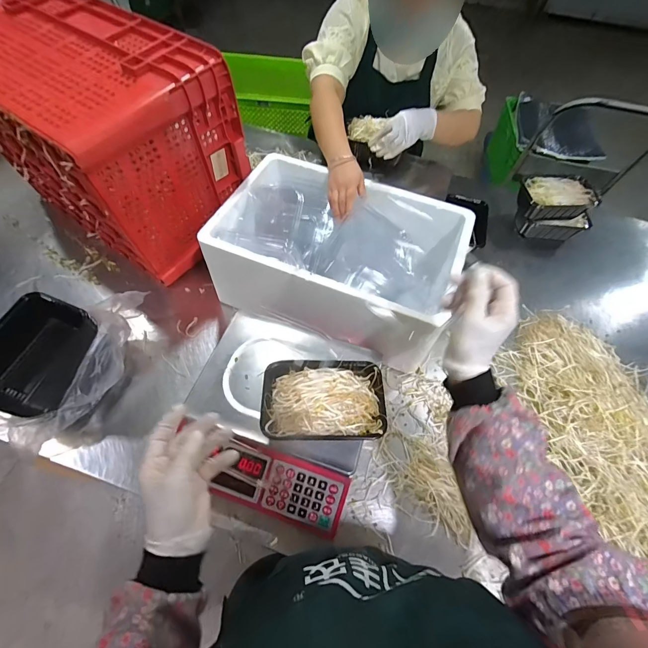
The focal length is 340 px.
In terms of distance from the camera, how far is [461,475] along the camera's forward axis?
1.315 feet

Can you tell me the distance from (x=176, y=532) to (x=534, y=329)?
79.3 centimetres

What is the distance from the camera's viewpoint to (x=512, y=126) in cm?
193.3

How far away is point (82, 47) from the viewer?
0.616 metres

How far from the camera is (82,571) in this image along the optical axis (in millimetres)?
1191

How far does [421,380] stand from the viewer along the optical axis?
0.704m

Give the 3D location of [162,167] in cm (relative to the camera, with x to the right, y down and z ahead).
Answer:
(-30.6, -29.6, 63.7)

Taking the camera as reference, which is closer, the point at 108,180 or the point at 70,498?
the point at 108,180

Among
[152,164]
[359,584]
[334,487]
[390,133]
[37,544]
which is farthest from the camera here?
[37,544]

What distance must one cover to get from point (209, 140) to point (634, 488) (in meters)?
1.040

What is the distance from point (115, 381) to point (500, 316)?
26.41 inches

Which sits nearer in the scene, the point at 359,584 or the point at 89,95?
the point at 359,584

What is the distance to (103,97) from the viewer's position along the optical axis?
0.554m

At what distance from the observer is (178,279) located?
813 millimetres

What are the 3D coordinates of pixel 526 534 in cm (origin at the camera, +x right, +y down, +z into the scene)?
(20.1, 21.0, 33.5)

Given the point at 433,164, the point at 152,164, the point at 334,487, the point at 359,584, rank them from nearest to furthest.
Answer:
the point at 359,584, the point at 334,487, the point at 152,164, the point at 433,164

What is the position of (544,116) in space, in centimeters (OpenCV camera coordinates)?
(126.2, -118.8, 192.2)

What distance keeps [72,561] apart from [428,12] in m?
1.983

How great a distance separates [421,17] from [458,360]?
86.9 centimetres

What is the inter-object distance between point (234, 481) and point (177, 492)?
9.13 inches

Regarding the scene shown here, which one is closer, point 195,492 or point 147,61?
point 195,492

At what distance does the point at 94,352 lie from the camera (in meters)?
0.592

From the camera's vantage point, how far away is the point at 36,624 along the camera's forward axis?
1.104m
